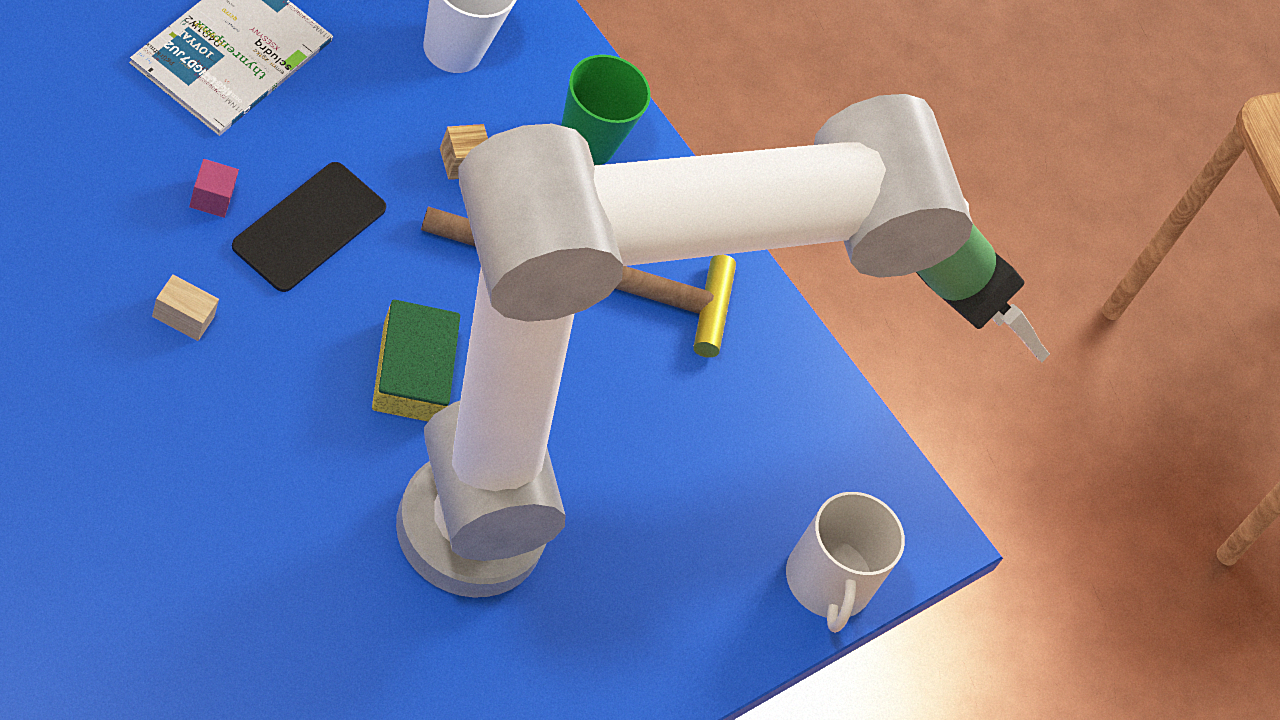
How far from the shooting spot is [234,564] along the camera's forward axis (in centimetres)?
275.8

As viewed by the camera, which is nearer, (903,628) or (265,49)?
(265,49)

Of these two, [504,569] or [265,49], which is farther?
[265,49]

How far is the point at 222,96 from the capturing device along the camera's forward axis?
301.5cm

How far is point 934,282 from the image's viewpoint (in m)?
2.644

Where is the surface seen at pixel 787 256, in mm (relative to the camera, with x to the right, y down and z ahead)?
(195, -137, 3980)

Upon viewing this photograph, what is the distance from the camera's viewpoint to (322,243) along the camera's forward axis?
116.39 inches

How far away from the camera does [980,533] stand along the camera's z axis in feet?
9.818

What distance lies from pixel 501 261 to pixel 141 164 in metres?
0.752

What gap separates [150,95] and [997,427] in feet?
4.502

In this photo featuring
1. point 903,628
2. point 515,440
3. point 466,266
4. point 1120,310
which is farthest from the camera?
point 1120,310

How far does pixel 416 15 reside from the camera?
3.145m

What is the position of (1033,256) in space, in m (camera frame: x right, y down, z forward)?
(0.534, -0.141, 4.090)

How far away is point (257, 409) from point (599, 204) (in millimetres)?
615

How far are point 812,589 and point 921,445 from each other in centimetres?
103.5

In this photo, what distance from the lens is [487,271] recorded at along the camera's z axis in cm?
234.1

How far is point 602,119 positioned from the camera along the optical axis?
301.5cm
